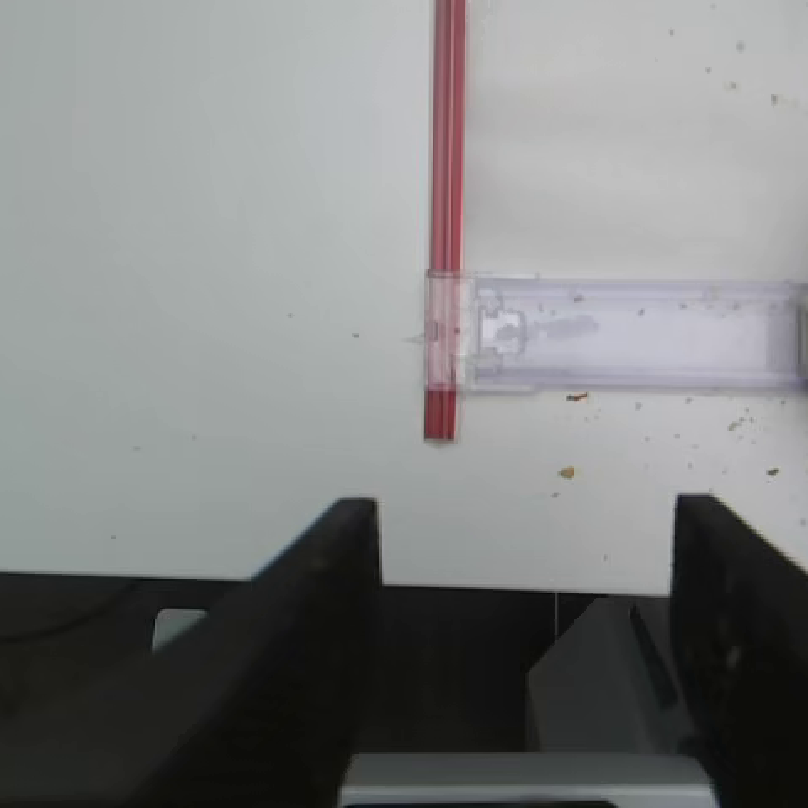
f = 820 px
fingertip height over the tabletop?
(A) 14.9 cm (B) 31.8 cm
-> A
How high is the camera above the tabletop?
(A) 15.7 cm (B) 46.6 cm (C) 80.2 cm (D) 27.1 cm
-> D
